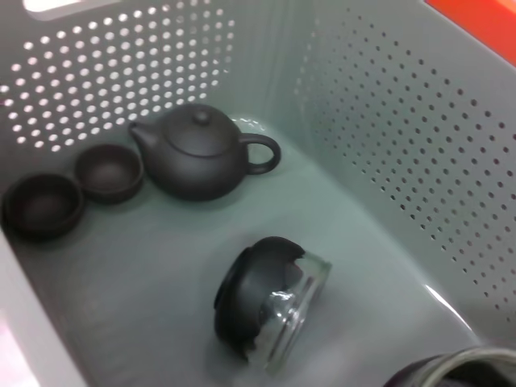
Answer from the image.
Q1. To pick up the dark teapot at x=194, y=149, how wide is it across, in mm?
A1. 83

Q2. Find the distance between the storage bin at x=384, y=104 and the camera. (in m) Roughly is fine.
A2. 0.34

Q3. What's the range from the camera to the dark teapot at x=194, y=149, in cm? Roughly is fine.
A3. 34

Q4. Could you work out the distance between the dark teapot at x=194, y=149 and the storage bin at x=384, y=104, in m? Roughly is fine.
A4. 0.13

